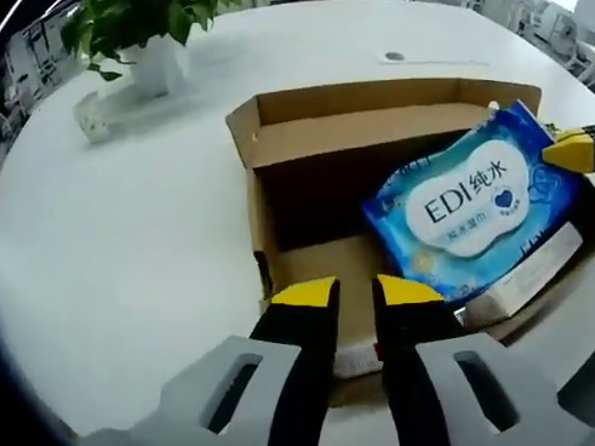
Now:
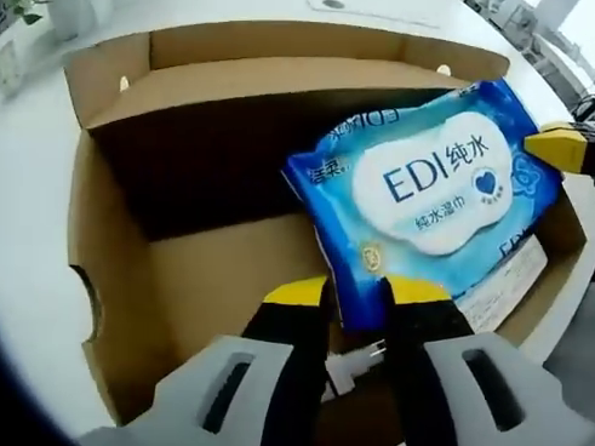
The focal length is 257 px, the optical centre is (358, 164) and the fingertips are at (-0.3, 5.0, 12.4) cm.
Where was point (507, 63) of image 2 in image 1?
[540, 93]
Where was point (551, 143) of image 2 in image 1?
[565, 150]
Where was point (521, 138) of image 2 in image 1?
[539, 152]
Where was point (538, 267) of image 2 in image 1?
[573, 248]
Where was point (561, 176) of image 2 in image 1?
[584, 176]
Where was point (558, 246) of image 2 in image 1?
[591, 233]
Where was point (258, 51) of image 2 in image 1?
[338, 108]
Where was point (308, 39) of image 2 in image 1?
[377, 95]
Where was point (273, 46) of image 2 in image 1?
[349, 103]
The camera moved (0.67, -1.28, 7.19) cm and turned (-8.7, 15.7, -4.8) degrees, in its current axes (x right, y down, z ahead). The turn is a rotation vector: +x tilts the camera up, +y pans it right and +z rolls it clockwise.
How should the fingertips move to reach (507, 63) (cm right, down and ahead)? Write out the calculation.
Same point in image 1: (540, 93)
Lens distortion: too large to triangulate
Estimated depth ≈ 19.4 cm
Right of the camera ≈ 13.6 cm
Down from the camera ≈ -9.3 cm
Offset = (right, down, depth) - fingertips = (13.6, -9.3, 19.4) - (-0.3, 5.0, 12.4) = (13.9, -14.3, 7.0) cm
Would closing now pinch that exact spot? no
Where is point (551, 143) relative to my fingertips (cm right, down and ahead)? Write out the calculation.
Same point in image 1: (565, 150)
Lens distortion: too large to triangulate
Estimated depth ≈ 14.0 cm
Right of the camera ≈ 13.4 cm
Down from the camera ≈ -1.5 cm
Offset = (right, down, depth) - fingertips = (13.4, -1.5, 14.0) - (-0.3, 5.0, 12.4) = (13.7, -6.5, 1.6) cm
Would closing now pinch that exact spot? no
